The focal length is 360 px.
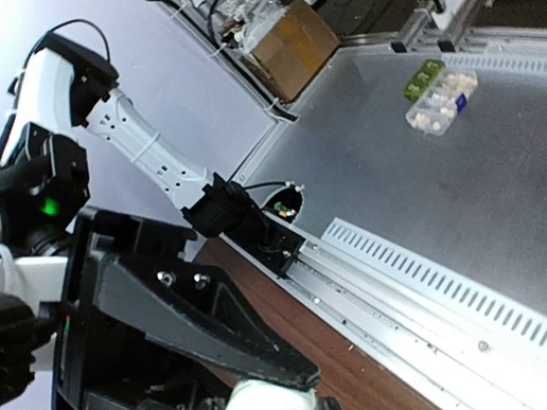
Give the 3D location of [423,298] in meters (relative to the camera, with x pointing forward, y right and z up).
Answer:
(0.362, 0.167, -0.101)

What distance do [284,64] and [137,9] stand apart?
0.339m

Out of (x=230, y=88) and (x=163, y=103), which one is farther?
(x=230, y=88)

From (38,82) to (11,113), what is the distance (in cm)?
4.1

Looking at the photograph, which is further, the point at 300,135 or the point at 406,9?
the point at 406,9

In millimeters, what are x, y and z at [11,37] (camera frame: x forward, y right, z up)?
(470, -459, 308)

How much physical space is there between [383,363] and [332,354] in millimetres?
69

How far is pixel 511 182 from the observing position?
0.360m

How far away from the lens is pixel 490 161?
1.294ft

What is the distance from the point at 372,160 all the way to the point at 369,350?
11.39 inches

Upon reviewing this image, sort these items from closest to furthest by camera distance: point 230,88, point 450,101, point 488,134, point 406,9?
point 488,134, point 450,101, point 230,88, point 406,9

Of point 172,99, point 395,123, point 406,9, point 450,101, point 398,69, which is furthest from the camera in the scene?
point 406,9

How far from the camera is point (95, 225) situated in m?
0.127

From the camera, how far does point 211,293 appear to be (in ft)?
0.475

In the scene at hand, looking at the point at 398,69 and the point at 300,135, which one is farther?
the point at 300,135

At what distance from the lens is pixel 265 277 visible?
1.792 feet

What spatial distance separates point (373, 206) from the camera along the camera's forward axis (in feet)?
1.589

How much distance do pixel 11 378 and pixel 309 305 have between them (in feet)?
1.341

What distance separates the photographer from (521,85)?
1.368 feet

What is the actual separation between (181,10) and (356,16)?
240.8cm

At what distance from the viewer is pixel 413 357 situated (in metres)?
0.331

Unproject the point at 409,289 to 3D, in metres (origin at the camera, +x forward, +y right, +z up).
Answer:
(0.378, 0.156, -0.094)

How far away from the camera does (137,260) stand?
11.9 centimetres
